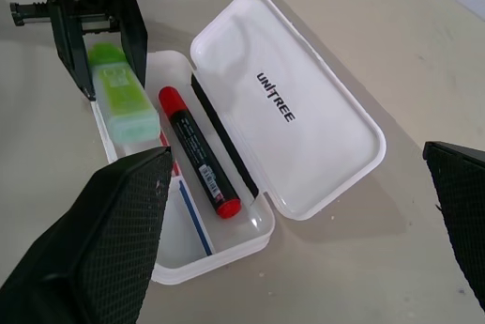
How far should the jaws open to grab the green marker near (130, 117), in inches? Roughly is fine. 1 in
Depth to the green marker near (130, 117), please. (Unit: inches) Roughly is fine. 9 in
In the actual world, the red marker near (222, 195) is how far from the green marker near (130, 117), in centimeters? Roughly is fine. 8 cm
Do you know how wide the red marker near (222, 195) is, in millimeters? 17 mm
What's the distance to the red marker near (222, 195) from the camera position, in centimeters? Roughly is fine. 25 cm
